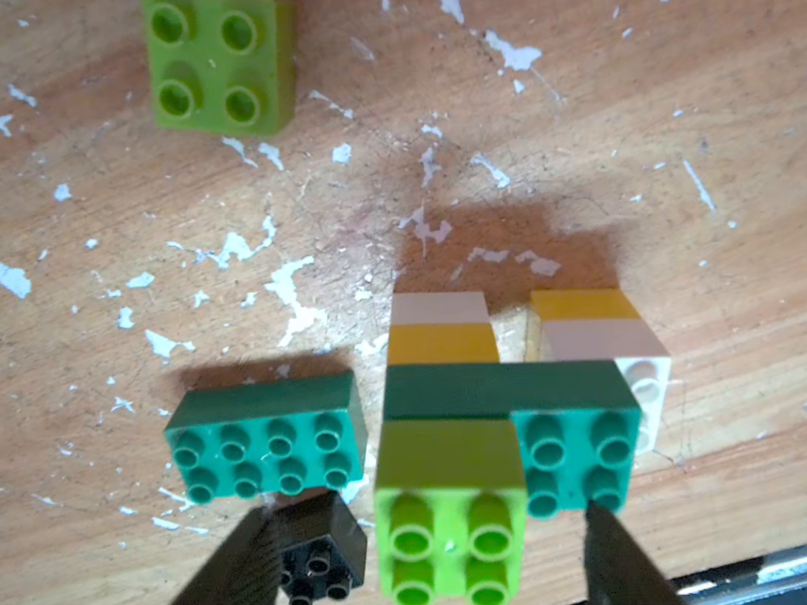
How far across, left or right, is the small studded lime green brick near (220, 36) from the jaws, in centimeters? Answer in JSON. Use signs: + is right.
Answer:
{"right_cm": -4.8}
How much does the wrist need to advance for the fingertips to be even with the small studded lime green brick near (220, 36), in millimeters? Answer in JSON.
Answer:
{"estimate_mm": 65}
